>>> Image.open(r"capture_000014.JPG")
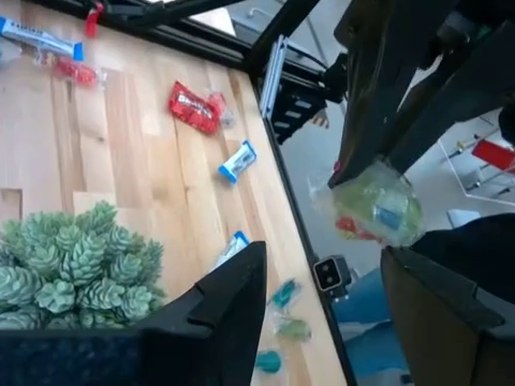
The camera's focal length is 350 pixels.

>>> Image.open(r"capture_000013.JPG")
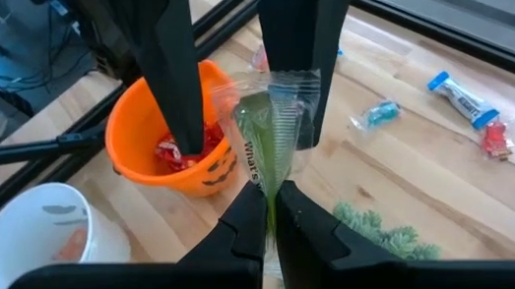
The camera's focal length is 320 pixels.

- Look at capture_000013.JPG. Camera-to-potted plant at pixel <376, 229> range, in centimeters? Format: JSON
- {"result_cm": 29.1}
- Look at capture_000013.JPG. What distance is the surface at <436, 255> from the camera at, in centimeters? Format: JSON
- {"result_cm": 28.1}
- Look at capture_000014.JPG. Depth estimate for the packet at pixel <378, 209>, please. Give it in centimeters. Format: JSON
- {"result_cm": 11.2}
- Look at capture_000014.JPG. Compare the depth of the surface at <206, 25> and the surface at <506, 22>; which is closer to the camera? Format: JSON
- {"result": "surface at <506, 22>"}
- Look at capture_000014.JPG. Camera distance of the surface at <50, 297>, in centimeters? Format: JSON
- {"result_cm": 22.6}
